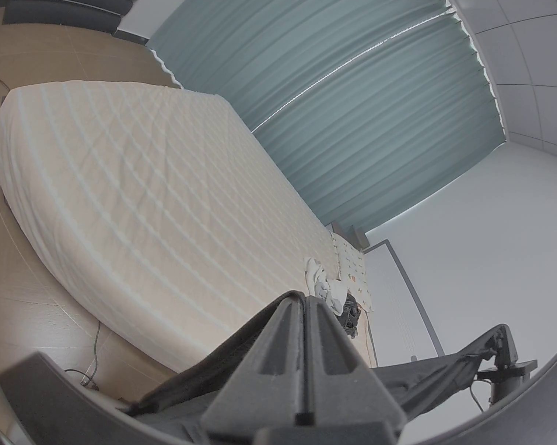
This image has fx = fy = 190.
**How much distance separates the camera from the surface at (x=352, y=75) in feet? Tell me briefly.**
Around 4.4 ft.

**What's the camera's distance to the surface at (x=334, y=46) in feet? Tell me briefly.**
4.0 ft or so.

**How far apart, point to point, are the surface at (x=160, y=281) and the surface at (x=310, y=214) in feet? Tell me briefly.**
4.5 ft or so.

